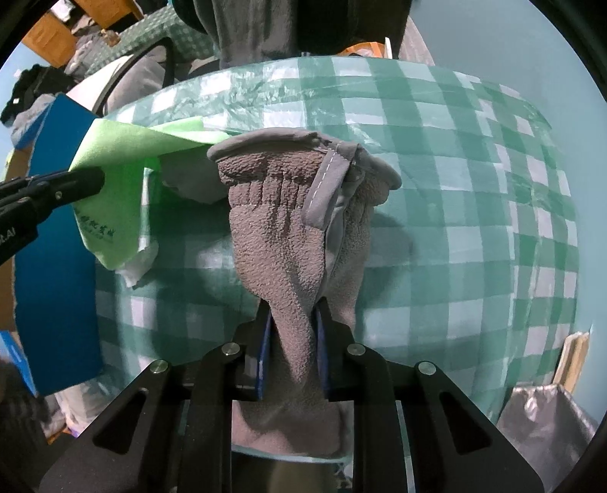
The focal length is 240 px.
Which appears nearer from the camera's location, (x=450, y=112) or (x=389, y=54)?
(x=450, y=112)

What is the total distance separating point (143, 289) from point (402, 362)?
23.0 centimetres

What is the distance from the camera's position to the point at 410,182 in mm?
164

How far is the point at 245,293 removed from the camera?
16.9 centimetres

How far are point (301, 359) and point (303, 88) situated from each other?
8.30 inches

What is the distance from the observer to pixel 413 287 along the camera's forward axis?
0.515 feet

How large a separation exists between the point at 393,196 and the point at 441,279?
7.3 centimetres

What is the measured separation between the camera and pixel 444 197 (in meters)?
0.160

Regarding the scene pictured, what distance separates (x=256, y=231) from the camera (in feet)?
0.312

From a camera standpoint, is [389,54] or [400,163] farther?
[389,54]

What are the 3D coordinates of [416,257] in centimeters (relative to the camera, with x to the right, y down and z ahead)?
(8.3, 0.8, 15.9)

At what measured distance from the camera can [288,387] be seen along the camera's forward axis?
0.295 feet

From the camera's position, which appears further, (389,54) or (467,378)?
(389,54)

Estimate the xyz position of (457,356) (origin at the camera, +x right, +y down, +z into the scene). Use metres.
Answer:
(0.127, 0.089, 0.147)

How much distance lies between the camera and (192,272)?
175 millimetres

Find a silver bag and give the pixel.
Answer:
(544, 427)

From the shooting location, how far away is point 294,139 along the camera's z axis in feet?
0.270

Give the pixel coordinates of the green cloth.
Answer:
(120, 167)

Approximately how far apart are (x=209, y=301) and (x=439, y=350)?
18.6cm
